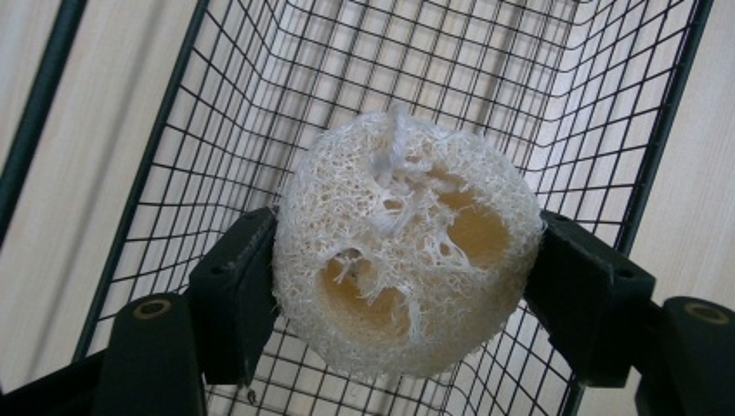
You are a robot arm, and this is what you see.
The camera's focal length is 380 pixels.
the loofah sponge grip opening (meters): 0.057
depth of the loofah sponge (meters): 0.078
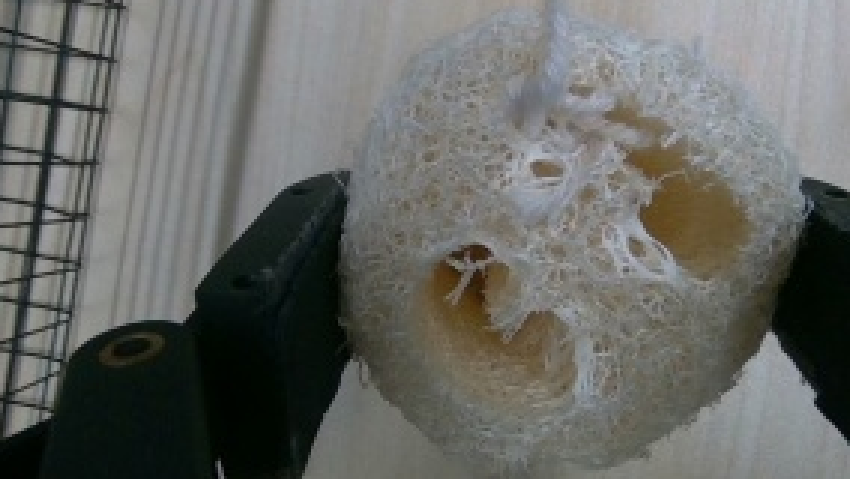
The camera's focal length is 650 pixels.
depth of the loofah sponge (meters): 0.077
